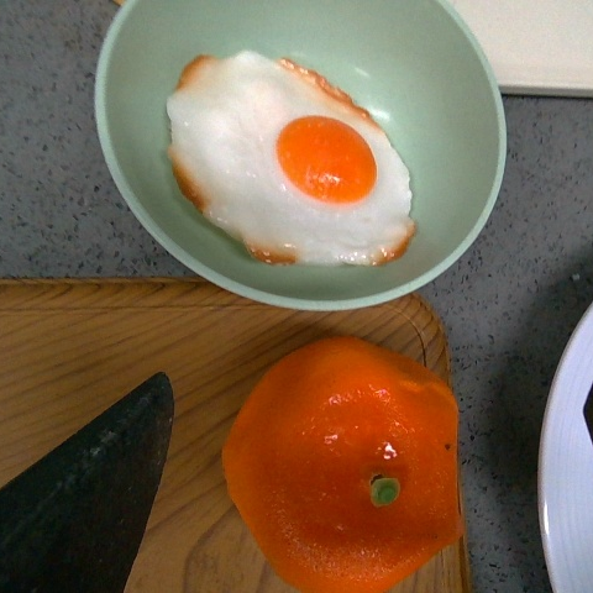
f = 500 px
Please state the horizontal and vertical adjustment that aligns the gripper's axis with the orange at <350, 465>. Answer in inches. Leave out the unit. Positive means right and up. (-0.2, -1.2)
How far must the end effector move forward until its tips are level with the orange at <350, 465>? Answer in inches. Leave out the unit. 0.4
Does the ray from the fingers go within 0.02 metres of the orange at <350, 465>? no
